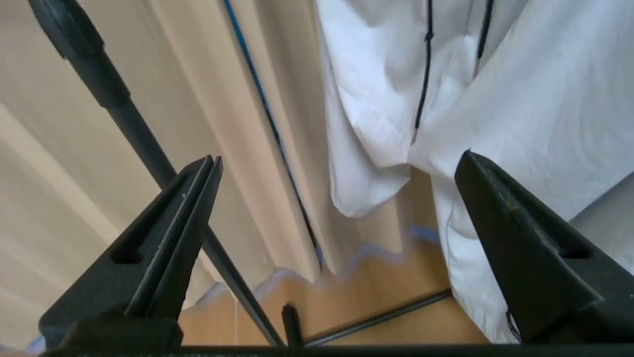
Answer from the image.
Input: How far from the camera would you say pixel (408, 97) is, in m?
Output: 0.417 m
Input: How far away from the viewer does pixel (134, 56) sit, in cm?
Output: 51.7 cm
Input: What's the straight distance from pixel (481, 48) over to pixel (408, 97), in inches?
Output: 4.5 in
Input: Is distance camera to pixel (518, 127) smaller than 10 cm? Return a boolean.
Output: false
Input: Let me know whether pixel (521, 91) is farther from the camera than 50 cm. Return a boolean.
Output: false
